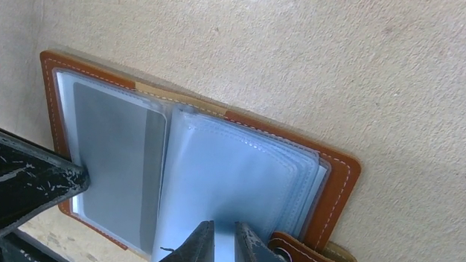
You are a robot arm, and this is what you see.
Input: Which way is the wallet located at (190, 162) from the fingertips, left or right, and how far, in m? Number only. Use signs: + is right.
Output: -0.015
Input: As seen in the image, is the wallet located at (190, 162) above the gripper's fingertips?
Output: yes
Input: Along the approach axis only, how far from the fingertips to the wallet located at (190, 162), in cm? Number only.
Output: 2.1
